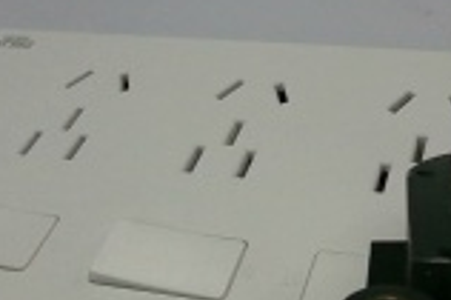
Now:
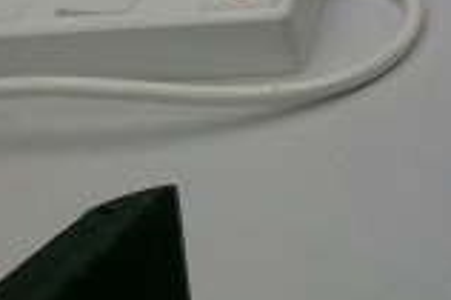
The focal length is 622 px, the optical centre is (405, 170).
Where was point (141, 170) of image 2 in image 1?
out of view
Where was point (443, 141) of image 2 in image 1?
out of view
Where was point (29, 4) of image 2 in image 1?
[241, 252]
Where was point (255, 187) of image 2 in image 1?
out of view
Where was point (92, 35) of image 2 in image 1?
out of view
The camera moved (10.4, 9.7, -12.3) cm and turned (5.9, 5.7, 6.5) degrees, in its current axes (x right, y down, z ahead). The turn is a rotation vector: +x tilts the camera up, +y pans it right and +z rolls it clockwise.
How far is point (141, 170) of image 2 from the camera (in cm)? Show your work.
Same point in image 1: out of view, so can't triangulate
Depth by eye: about 20.1 cm
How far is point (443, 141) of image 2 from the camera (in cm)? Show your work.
Same point in image 1: out of view, so can't triangulate
Depth by eye: about 19.7 cm
